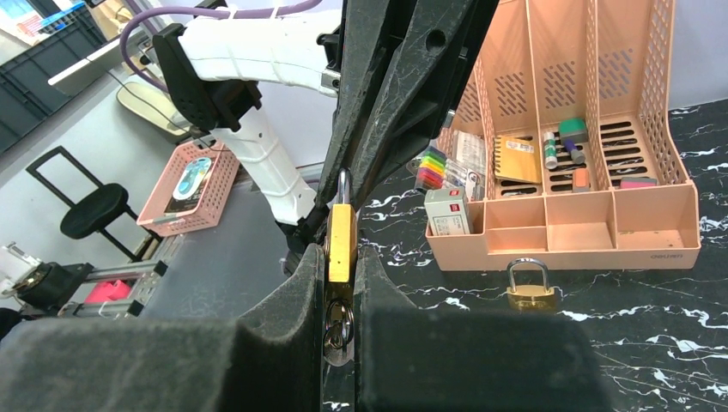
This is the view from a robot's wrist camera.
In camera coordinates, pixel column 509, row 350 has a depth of 3.2 centimetres.
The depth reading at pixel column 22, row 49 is 193.2 centimetres.
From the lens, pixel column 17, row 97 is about 188.2 centimetres away.
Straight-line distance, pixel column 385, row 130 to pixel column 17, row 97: 253.8 centimetres.
